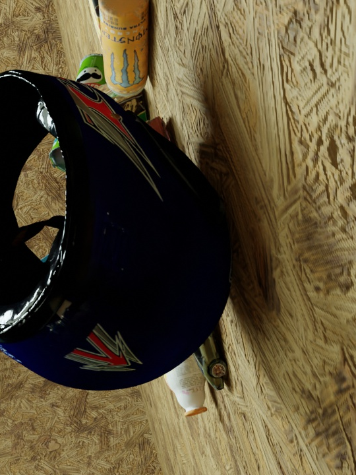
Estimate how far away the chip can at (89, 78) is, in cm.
103.8
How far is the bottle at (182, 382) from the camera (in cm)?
90.5
